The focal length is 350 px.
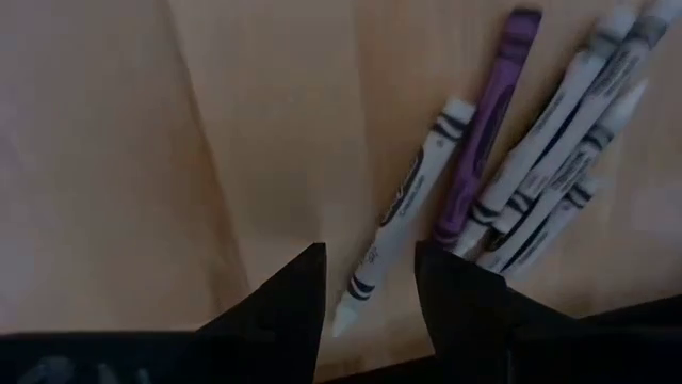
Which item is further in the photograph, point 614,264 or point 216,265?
point 614,264

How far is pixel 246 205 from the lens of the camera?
0.376ft

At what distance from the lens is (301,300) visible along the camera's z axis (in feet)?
0.220

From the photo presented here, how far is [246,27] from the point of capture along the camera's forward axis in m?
0.095

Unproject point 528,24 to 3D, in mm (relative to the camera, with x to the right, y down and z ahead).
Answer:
(53, -49, 98)

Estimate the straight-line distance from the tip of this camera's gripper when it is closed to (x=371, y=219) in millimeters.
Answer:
18

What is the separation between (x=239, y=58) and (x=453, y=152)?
7.3 cm

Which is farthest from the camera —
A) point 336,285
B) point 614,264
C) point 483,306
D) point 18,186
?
point 614,264

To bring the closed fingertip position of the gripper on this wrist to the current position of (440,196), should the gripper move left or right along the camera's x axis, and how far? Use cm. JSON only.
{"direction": "right", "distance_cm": 2.5}

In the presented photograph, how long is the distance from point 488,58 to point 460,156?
0.106 ft

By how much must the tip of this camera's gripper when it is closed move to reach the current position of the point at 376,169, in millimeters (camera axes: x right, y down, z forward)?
(1, -28, 8)

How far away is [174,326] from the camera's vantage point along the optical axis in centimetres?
12.5

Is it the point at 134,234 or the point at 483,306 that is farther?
the point at 134,234

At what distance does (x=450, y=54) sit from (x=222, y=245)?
0.319ft

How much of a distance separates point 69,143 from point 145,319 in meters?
0.064

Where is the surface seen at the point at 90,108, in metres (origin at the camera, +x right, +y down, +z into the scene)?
(-0.070, -0.024, 0.095)

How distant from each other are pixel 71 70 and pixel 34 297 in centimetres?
7.4

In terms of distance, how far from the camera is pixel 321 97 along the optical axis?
106mm

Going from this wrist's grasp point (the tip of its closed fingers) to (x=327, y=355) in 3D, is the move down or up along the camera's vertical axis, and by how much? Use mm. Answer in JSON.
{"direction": "down", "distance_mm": 48}

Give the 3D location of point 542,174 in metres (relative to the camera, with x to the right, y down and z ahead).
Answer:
(0.070, -0.007, 0.120)

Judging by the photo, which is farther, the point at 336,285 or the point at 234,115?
the point at 336,285

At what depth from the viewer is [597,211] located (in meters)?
0.141

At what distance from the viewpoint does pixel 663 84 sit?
0.410 ft

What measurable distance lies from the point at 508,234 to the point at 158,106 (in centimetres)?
12.5

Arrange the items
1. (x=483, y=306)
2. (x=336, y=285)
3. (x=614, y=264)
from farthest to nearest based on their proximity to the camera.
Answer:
(x=614, y=264) > (x=336, y=285) > (x=483, y=306)

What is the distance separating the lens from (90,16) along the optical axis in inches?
3.44

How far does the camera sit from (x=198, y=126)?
102 mm
